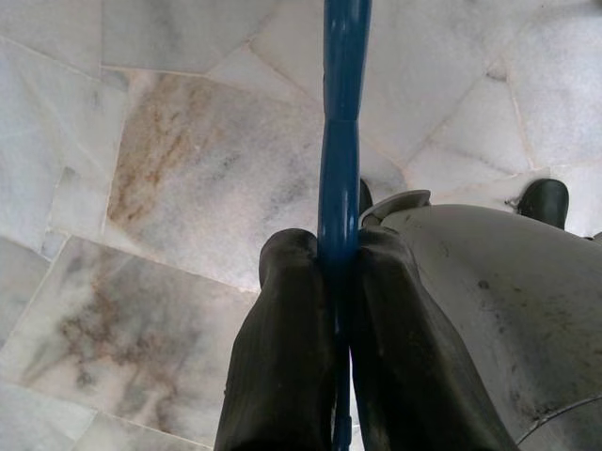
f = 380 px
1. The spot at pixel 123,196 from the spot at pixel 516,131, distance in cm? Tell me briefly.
approx 64.1 cm
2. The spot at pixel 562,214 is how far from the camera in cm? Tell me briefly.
It's about 58.4 cm away.
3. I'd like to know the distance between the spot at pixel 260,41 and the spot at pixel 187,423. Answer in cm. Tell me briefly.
Around 67.8 cm.
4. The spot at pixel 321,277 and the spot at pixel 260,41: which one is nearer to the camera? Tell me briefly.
That would be the spot at pixel 321,277.
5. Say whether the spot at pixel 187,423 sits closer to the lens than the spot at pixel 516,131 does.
No.
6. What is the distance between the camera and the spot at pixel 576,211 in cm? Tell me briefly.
It's about 58.6 cm away.
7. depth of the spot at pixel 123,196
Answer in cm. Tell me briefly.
Maybe 64.3 cm.
